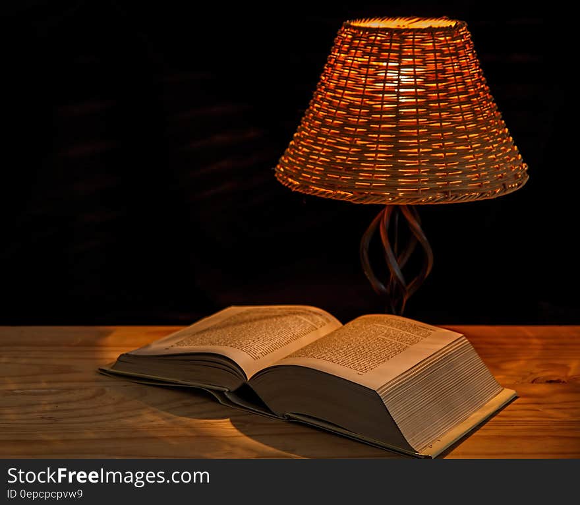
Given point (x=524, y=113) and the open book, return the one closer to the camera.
open book

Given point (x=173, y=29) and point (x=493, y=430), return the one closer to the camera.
point (x=493, y=430)

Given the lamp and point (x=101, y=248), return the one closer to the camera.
lamp

